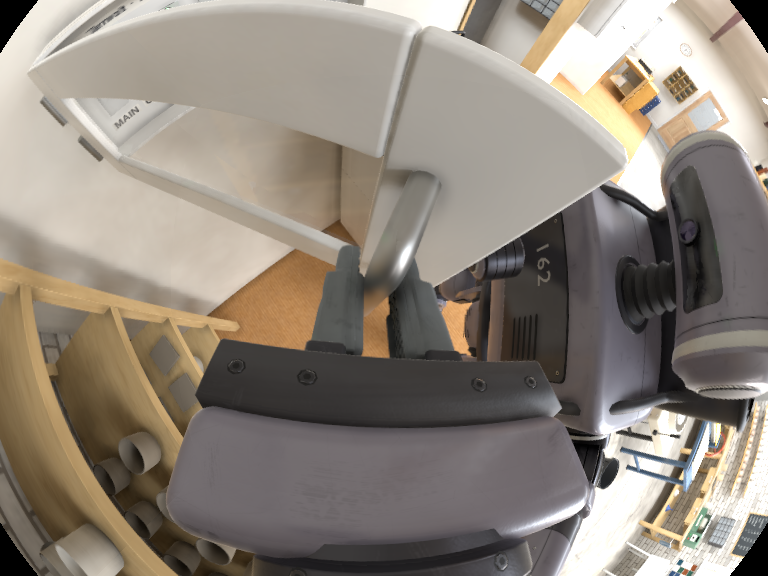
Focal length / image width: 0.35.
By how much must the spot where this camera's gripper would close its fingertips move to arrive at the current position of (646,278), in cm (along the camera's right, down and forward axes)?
(29.8, -0.1, 4.8)

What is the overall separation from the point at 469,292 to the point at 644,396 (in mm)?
593

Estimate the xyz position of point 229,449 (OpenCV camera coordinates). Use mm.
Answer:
(-29, 31, 39)

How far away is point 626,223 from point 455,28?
849 millimetres

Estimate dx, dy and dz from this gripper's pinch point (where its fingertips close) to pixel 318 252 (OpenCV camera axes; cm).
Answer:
(-6.1, -2.6, 11.5)

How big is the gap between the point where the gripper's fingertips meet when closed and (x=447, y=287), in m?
0.772

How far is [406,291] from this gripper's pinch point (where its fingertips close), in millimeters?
43

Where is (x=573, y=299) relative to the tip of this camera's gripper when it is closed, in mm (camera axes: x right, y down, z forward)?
(229, 24, 113)

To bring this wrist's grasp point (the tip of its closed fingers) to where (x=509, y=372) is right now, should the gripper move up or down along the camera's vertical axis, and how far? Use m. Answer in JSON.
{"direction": "down", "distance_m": 0.034}

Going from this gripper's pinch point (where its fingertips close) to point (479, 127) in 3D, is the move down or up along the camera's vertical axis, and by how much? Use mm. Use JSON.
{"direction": "up", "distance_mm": 38}

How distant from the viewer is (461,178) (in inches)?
3.65

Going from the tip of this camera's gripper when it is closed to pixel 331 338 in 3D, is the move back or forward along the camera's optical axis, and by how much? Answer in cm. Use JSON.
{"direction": "back", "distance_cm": 7.0}

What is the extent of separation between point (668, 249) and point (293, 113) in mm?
500

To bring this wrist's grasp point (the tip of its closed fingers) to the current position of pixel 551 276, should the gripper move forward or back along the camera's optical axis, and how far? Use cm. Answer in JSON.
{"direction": "forward", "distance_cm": 15.7}

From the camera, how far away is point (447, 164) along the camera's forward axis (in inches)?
3.49

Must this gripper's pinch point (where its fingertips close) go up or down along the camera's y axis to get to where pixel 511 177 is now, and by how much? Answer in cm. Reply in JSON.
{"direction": "up", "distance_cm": 2.8}

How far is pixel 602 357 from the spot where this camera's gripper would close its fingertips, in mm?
258

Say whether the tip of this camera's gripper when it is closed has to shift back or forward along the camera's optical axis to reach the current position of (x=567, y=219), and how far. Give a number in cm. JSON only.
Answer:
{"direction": "forward", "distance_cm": 13.4}

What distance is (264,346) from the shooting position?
64mm

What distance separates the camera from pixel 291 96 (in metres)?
0.079
